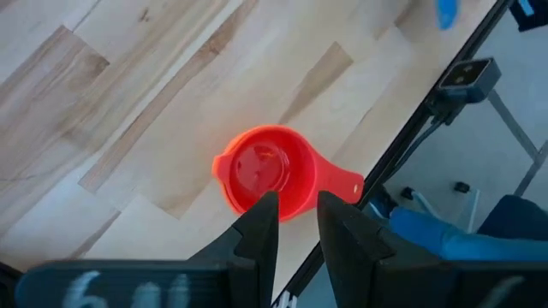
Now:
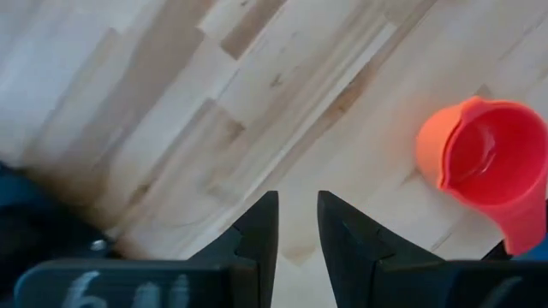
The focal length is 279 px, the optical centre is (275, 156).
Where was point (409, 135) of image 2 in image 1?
[279, 81]
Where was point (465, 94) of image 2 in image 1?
[322, 47]
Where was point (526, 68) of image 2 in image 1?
[365, 31]
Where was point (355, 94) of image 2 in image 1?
[226, 38]
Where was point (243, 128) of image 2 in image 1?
[108, 63]
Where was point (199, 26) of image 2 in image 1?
out of view
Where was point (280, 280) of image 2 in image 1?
[157, 235]
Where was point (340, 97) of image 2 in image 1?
[212, 39]
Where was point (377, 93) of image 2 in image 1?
[247, 39]
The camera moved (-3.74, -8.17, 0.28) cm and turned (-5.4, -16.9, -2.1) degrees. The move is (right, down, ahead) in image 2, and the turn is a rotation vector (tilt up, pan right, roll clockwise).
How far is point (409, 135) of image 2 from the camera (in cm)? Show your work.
Match in image 1: (279, 81)
Lens distortion: small
With the camera's turn undone = (279, 81) rotated by (5.4, 16.9, 2.1) degrees = (369, 49)
Disparity in y = 49 - 135 = -86 px
Pixels from centre = 49 - 156 = -107 px
Depth = (focal length × move down - pixels from centre × move ahead) / disparity = (279 × (-8.17) - (-107) × 0.28) / (-86) = (-2279.43 - (-29.96)) / (-86) = -2249.47 / (-86) = 26.2 cm
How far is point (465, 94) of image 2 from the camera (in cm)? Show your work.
Match in image 1: (322, 47)
Lens distortion: small
With the camera's turn undone = (322, 47) rotated by (5.4, 16.9, 2.1) degrees = (424, 5)
Disparity in y = 5 - 94 = -89 px
Pixels from centre = 5 - 156 = -151 px
Depth = (focal length × move down - pixels from centre × move ahead) / disparity = (279 × (-8.17) - (-151) × 0.28) / (-89) = (-2279.43 - (-42.28)) / (-89) = -2237.15 / (-89) = 25.1 cm
